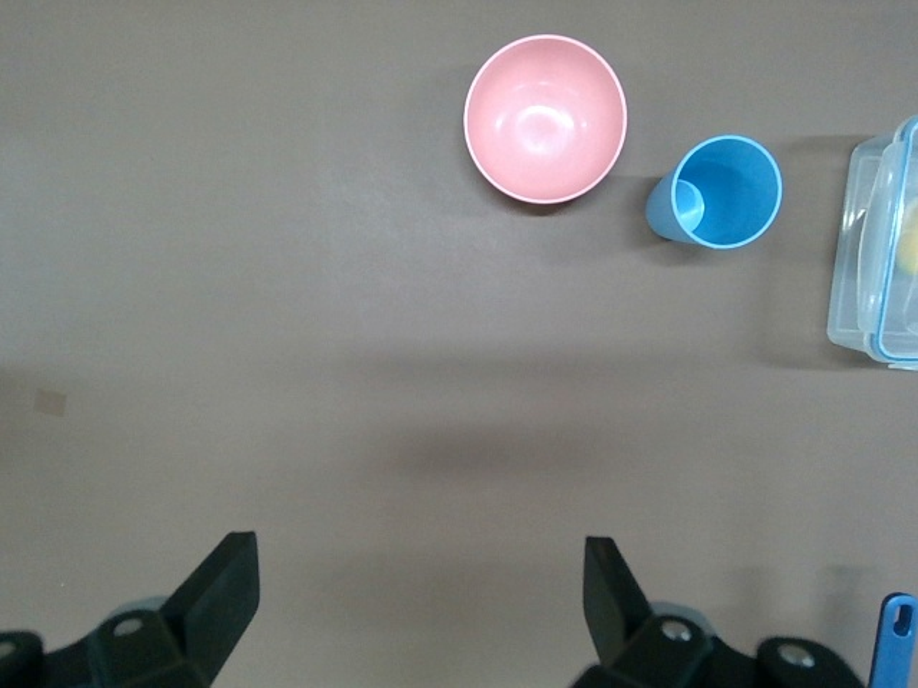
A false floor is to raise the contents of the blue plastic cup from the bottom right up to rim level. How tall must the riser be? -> Roughly 10.4 centimetres.
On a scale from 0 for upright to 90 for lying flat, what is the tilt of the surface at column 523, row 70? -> Roughly 41°.
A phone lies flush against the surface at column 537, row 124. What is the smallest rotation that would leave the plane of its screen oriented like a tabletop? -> Roughly 7°.
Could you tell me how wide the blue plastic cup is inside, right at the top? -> Roughly 7.8 centimetres.
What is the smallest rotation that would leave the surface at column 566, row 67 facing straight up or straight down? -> Roughly 53°.
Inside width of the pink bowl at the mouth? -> Roughly 12.6 centimetres.
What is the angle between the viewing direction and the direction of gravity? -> Roughly 7°.
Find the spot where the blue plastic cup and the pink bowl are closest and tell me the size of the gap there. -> Roughly 3.7 centimetres.
